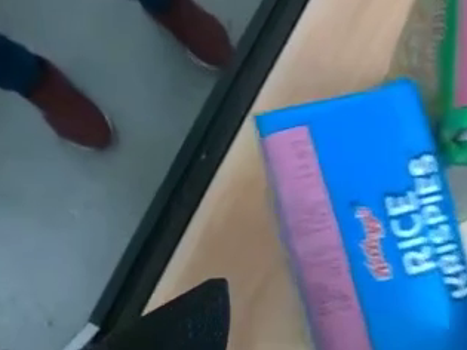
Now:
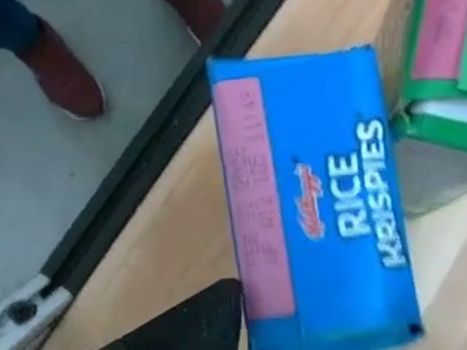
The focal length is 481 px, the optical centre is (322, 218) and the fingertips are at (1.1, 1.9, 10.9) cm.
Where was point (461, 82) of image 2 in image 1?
out of view
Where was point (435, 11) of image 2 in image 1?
out of view
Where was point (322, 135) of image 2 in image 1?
[377, 176]
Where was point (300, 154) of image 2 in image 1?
[358, 198]
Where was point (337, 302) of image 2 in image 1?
[412, 340]
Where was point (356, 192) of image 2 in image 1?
[417, 228]
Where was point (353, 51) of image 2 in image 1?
[393, 85]
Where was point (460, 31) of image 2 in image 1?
out of view
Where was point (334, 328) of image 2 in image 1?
out of view
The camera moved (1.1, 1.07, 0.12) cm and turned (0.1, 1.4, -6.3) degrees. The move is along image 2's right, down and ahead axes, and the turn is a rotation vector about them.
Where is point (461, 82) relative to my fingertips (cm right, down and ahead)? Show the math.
In image 1: out of view, so can't triangulate
Depth ≈ 11.0 cm
Right of the camera = (x - centre x) × depth / focal length = (461 - 322) × 11.0 / 481 = 3.2 cm
Down from the camera = (y - centre y) × depth / focal length = (82 - 218) × 11.0 / 481 = -3.1 cm
Offset = (right, down, depth) - fingertips = (3.2, -3.1, 11.0) - (1.1, 1.9, 10.9) = (2.1, -5.0, 0.1) cm
If I closed now, would that point be between the fingertips? no
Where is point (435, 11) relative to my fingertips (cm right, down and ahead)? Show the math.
In image 1: out of view, so can't triangulate
Depth ≈ 11.8 cm
Right of the camera = (x - centre x) × depth / focal length = (435 - 322) × 11.8 / 481 = 2.8 cm
Down from the camera = (y - centre y) × depth / focal length = (11 - 218) × 11.8 / 481 = -5.1 cm
Offset = (right, down, depth) - fingertips = (2.8, -5.1, 11.8) - (1.1, 1.9, 10.9) = (1.7, -7.0, 0.9) cm
If I closed now, would that point be between the fingertips? no
